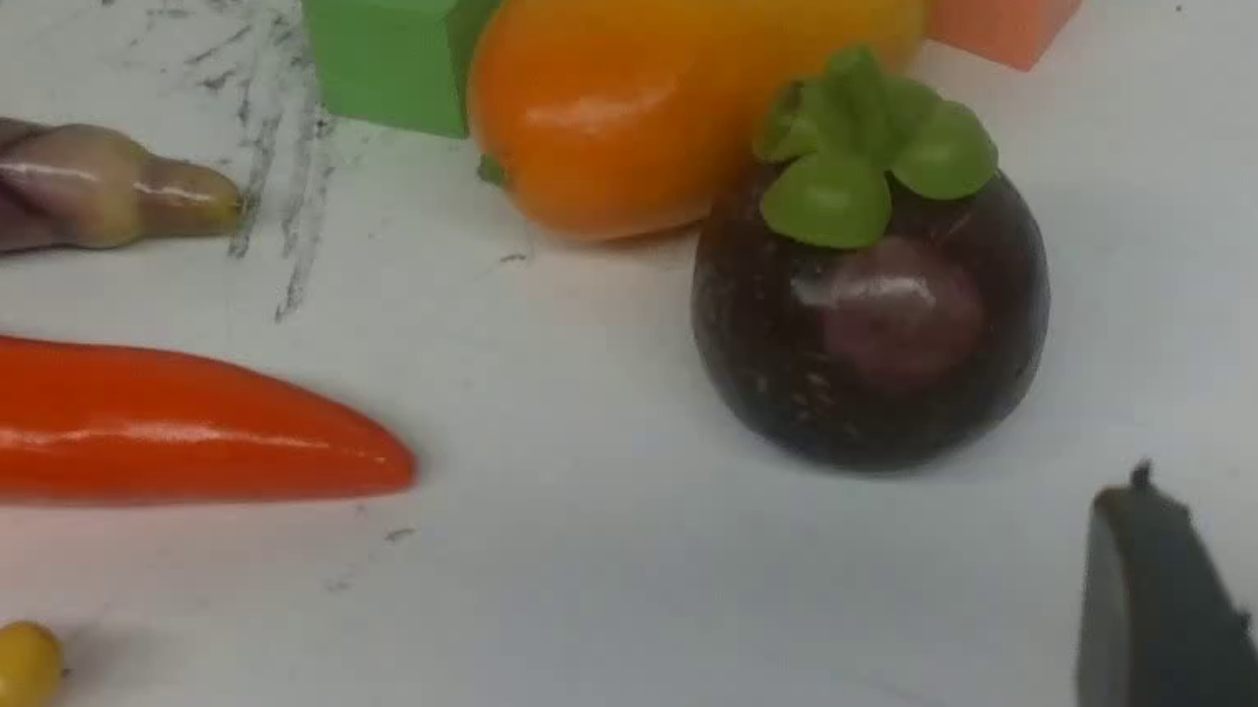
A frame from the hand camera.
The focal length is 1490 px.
1. How far into the scene is the mangosteen, counting from the camera? Use cm. A rough figure will do. Say it as you would aloud.
twenty-four centimetres
2. teleop here, will the mangosteen fit between the pads at 10 centimetres open?
yes
